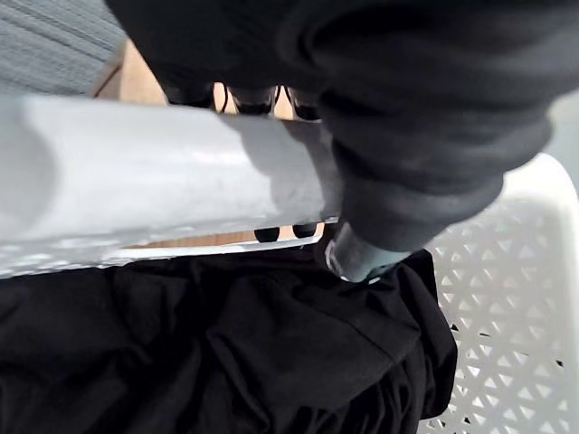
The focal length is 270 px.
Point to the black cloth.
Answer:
(225, 353)

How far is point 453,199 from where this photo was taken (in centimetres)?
5.2

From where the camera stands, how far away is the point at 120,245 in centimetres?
7.0

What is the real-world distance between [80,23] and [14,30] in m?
0.104

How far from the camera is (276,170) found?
6.1 centimetres

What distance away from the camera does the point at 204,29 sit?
0.145ft

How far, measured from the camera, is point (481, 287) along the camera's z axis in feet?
0.699

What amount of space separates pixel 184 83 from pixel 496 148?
6.6 centimetres

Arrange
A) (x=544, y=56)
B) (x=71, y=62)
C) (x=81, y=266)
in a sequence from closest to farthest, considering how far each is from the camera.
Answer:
1. (x=544, y=56)
2. (x=81, y=266)
3. (x=71, y=62)

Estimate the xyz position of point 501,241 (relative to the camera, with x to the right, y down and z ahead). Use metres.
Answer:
(0.144, 0.011, 0.193)

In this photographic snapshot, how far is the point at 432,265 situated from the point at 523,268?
5.7 cm

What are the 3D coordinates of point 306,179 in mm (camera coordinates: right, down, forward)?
(2, -11, 65)

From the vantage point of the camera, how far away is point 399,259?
0.071 meters

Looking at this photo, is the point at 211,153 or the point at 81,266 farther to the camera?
the point at 81,266

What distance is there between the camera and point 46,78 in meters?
0.474

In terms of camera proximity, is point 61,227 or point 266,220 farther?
point 266,220

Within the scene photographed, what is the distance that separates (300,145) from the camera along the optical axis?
0.065 metres
